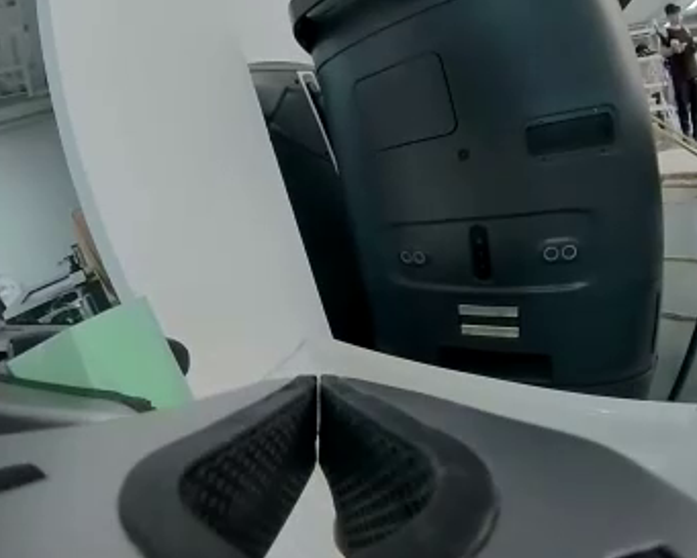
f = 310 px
camera to point (x=137, y=140) distance pls
(Unit: mm) Reply in plain English.
About 253 millimetres from the camera.
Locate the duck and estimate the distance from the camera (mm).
I can't see the duck here.
Find the distance between point (x=561, y=313) and the camera. (Unit: mm) Reply in plain English.
Its depth is about 433 millimetres.
Where in the image do you see a dark cabinet, and how far from the camera (in mm)?
(x=481, y=148), 385 millimetres
